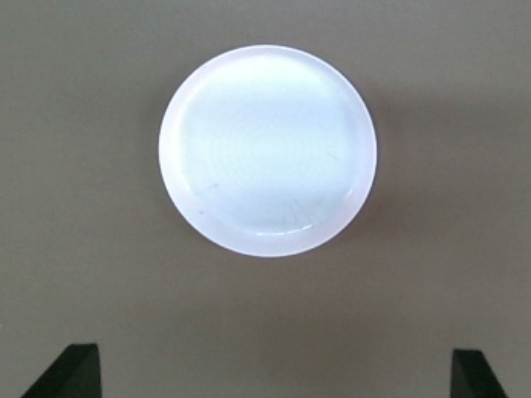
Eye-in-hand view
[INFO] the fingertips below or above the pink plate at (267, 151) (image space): Below.
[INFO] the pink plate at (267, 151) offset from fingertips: 0.031 meters left, 0.013 meters up, 0.360 meters forward.
